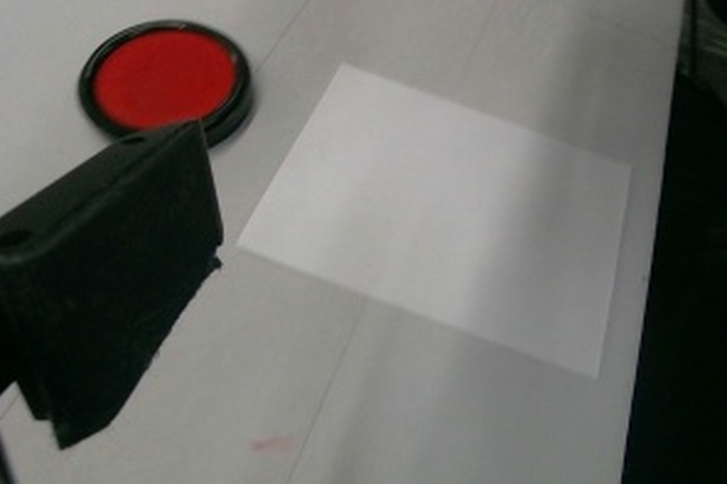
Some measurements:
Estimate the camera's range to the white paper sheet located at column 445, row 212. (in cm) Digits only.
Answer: 23.0
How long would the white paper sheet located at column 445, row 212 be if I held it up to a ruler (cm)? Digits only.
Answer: 15.0
